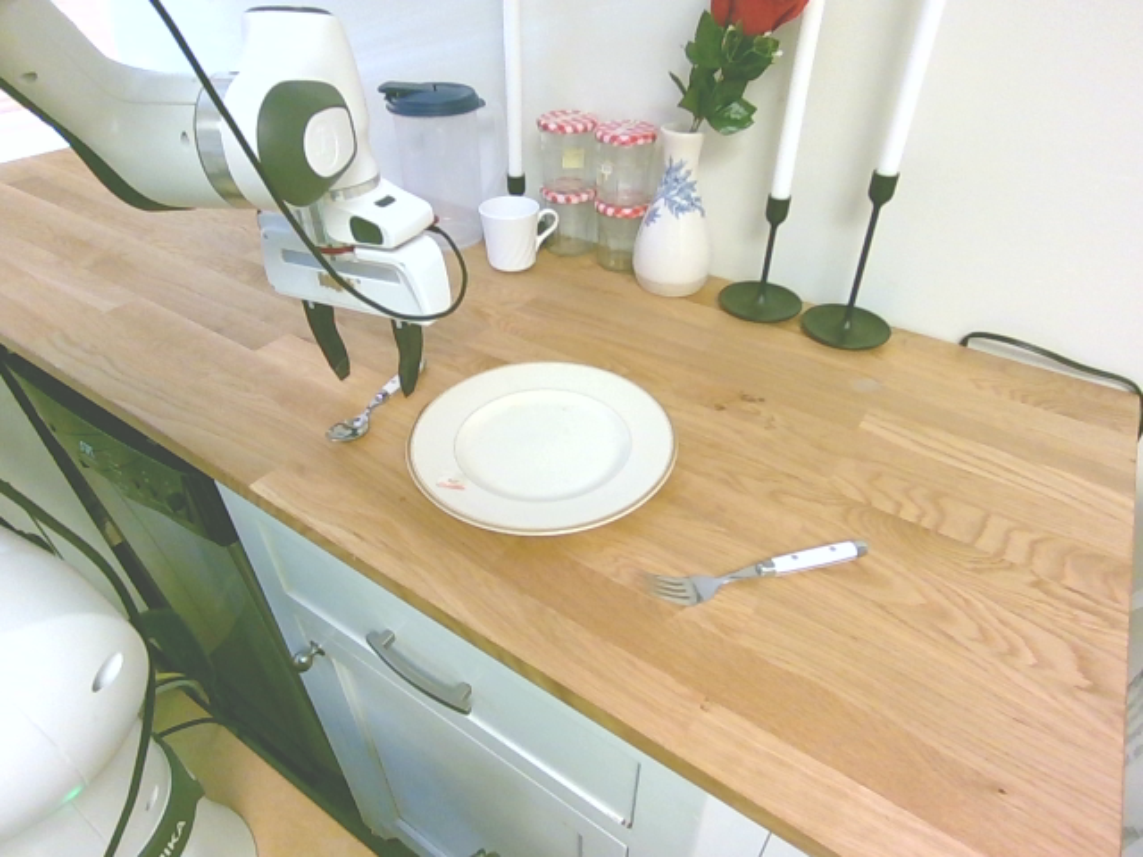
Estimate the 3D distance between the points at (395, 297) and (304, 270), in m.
0.105
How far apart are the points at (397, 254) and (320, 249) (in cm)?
8.2
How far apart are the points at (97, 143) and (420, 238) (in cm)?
24.0
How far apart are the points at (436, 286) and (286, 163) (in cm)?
17.6
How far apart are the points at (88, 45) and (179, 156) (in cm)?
7.8
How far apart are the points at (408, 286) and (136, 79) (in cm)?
23.9
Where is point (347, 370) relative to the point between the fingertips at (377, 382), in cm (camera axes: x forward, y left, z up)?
1.1, 3.6, 1.4
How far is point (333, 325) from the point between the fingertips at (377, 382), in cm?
7.4
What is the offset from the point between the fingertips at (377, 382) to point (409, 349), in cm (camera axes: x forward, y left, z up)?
-5.9, -4.8, 2.9
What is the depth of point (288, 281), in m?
0.691
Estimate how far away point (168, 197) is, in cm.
51.3
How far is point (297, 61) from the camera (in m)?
0.504
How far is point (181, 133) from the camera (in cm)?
47.7
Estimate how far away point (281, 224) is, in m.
0.661
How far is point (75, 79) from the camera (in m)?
0.441
